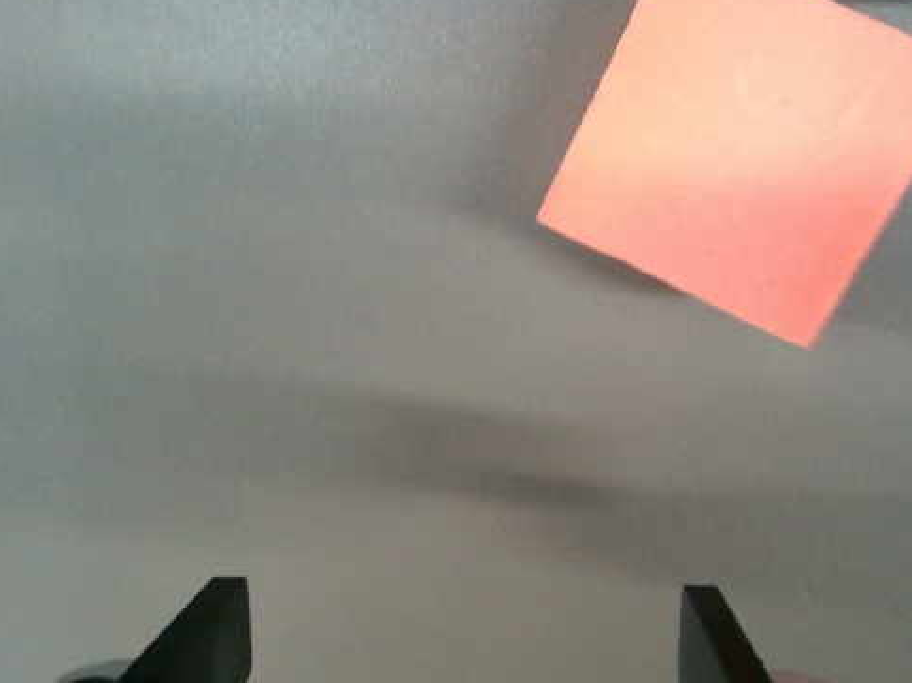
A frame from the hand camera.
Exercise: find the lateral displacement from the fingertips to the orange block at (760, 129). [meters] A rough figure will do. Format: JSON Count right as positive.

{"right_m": 0.06}

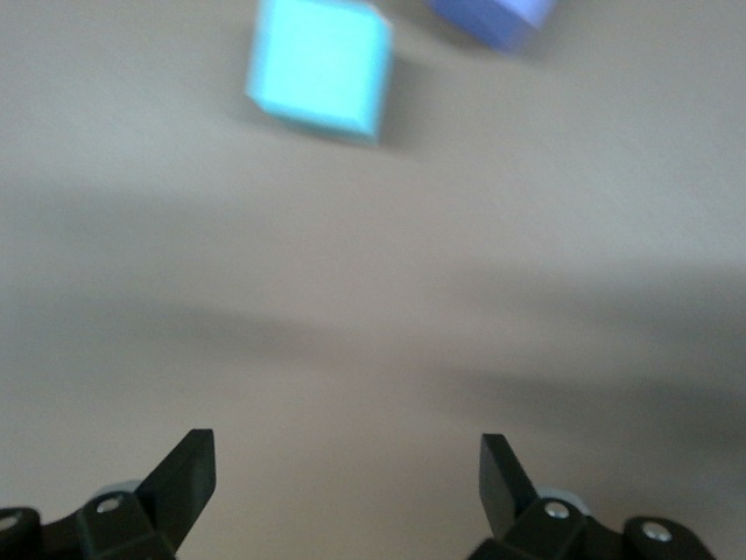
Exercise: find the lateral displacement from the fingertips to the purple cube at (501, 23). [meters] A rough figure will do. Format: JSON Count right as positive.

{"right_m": 0.08}

